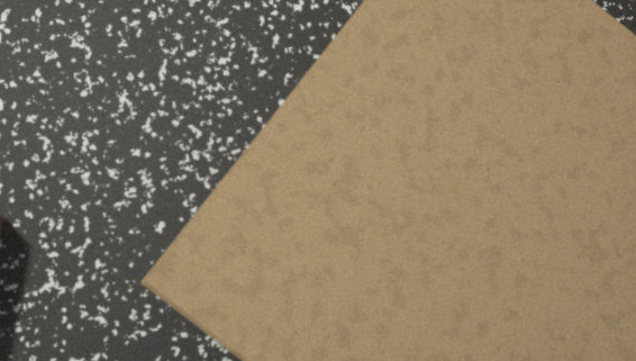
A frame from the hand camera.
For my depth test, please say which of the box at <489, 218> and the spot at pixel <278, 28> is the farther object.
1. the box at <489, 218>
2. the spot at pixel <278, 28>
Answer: 2. the spot at pixel <278, 28>
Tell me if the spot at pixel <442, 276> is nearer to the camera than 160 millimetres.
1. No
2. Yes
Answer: 2. Yes
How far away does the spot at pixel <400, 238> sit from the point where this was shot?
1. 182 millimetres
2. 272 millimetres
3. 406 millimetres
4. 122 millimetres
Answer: 4. 122 millimetres
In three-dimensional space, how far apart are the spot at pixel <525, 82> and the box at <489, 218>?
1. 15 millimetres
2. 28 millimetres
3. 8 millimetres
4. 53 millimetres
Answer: 2. 28 millimetres
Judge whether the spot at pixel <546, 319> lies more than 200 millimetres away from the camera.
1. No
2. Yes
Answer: 1. No
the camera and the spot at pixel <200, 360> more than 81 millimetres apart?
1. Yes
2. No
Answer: 1. Yes
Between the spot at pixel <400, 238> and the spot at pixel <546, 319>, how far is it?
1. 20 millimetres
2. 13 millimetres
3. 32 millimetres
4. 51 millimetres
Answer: 3. 32 millimetres
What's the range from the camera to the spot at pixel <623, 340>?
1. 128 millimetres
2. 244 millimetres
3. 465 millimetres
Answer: 1. 128 millimetres
